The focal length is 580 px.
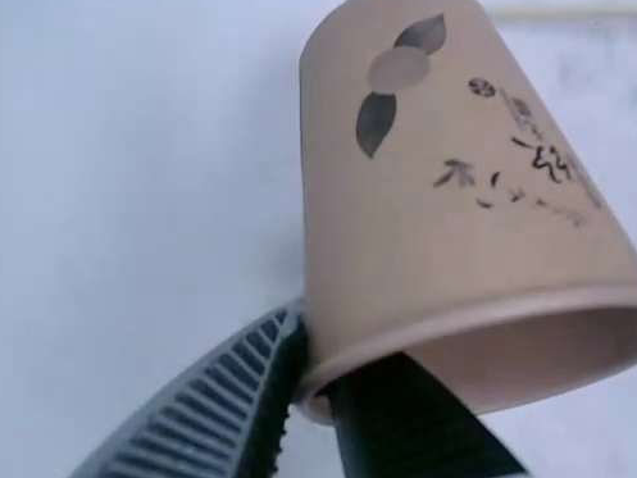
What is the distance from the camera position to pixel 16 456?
27.1 cm

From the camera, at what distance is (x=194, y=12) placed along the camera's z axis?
223 mm

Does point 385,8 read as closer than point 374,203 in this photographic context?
No

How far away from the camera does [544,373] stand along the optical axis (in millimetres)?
151

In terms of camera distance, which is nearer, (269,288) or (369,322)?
(369,322)

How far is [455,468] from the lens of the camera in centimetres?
8.9

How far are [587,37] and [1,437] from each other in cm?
29.0

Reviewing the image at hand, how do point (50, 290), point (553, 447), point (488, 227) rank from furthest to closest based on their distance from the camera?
point (50, 290)
point (553, 447)
point (488, 227)

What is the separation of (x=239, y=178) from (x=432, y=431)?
0.15 meters

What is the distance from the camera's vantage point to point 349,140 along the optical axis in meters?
0.13

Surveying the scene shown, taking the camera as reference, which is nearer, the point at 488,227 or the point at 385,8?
the point at 488,227

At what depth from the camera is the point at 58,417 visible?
262mm

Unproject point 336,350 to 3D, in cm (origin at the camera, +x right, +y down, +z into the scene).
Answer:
(0.3, 2.1, 10.9)

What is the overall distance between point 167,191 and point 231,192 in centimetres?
2.8

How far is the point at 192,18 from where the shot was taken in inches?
8.80

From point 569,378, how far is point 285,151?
123mm

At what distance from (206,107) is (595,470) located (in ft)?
0.61

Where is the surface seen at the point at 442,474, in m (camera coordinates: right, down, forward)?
(0.018, 0.035, 0.088)

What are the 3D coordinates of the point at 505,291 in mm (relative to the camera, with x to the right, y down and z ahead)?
(30, 8, 94)

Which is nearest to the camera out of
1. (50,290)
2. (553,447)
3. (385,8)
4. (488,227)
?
(488,227)

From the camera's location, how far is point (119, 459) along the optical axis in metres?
0.09

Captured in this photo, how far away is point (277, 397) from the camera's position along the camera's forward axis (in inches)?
4.34

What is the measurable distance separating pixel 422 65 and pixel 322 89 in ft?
0.09
